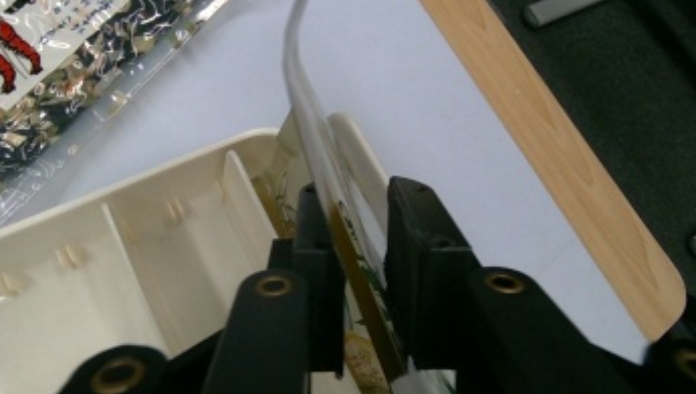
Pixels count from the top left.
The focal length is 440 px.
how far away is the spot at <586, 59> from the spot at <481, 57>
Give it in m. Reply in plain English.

My estimate is 1.200 metres.

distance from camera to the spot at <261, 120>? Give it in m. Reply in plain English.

The spot at <261, 120> sits about 0.247 metres away.

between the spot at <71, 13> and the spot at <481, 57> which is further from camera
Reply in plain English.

The spot at <481, 57>.

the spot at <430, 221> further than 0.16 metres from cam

no

